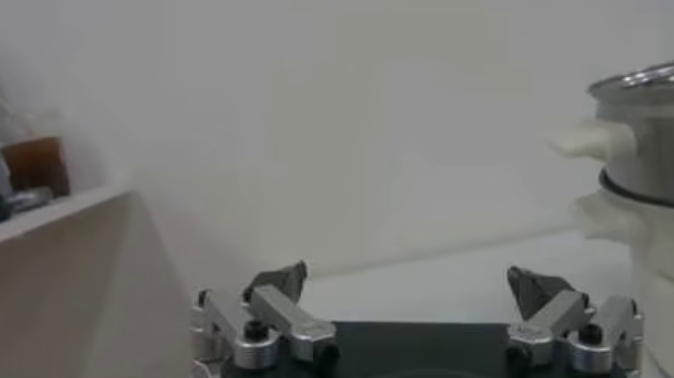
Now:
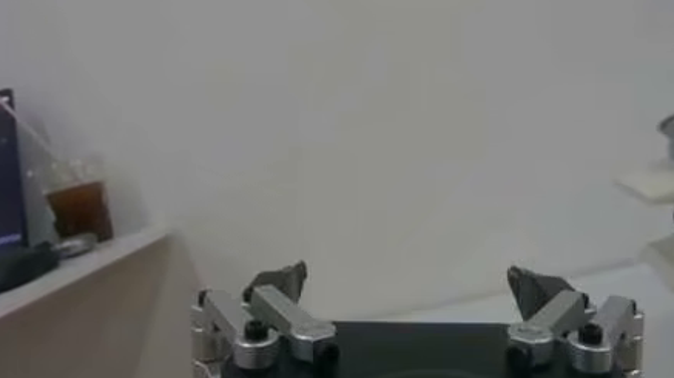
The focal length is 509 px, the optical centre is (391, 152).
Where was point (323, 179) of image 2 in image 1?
[281, 139]
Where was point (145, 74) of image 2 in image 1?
[102, 29]
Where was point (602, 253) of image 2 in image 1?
[550, 217]
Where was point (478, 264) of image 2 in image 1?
[431, 225]
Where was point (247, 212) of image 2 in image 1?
[205, 170]
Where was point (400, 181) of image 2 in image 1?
[356, 142]
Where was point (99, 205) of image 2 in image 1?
[56, 161]
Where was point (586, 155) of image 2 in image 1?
[538, 121]
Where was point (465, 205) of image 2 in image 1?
[419, 168]
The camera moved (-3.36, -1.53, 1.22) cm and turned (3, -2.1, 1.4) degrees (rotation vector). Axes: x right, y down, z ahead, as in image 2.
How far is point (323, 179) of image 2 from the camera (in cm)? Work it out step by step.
Same point in image 1: (281, 139)
Lens distortion: small
Without the rotation = (281, 139) rotated by (-3, 2.1, -1.4) degrees = (300, 168)
Shift in x = 300 - 323 = -23 px
Pixels from centre = 300 - 391 = -91 px
Depth = (focal length * move right - pixels from centre * move ahead) / shift = (509 * (-3.36) - (-91) * 1.22) / (-23) = (-1710.24 - (-111.02)) / (-23) = -1599.22 / (-23) = 69.5 cm
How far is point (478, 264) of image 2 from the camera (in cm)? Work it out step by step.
Same point in image 1: (431, 225)
Lens distortion: small
Without the rotation = (431, 225) rotated by (-3, 2.1, -1.4) degrees = (452, 252)
Shift in x = 452 - 478 = -26 px
Pixels from centre = 452 - 391 = 61 px
Depth = (focal length * move right - pixels from centre * move ahead) / shift = (509 * (-3.36) - 61 * 1.22) / (-26) = (-1710.24 - 74.42) / (-26) = -1784.66 / (-26) = 68.6 cm
